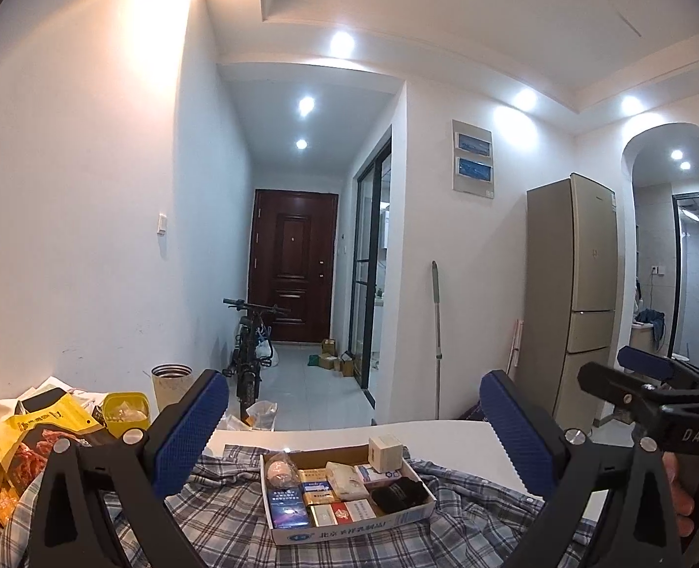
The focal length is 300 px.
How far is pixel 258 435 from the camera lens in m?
0.585

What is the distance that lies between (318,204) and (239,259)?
58.38 inches

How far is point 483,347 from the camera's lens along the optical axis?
1.787m

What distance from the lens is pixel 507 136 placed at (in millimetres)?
1786

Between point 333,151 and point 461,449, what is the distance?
3284mm

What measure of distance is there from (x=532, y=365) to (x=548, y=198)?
1109mm

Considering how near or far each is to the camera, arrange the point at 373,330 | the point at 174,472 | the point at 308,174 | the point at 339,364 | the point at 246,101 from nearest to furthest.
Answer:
the point at 174,472
the point at 246,101
the point at 373,330
the point at 339,364
the point at 308,174

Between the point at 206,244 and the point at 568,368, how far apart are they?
8.303 ft

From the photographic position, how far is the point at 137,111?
2.521ft

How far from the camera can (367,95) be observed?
1942 millimetres

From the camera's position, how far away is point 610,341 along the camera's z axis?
142.5cm

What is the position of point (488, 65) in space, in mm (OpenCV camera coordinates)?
(883, -1399, 1402)

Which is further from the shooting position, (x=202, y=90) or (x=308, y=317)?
(x=308, y=317)

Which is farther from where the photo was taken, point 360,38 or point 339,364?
point 339,364

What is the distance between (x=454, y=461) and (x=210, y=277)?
215.7cm

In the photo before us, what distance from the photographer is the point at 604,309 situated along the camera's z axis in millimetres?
1397

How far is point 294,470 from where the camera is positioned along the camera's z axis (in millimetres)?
412

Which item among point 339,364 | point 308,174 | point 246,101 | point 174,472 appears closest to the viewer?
point 174,472

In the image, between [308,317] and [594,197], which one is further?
[308,317]

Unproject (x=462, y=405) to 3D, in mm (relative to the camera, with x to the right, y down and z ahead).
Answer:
(734, 792, 1764)

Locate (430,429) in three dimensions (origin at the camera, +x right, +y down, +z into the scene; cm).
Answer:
(19.8, 35.6, 66.0)

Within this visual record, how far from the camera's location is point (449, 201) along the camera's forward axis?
1714 millimetres

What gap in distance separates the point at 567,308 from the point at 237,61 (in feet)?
8.322
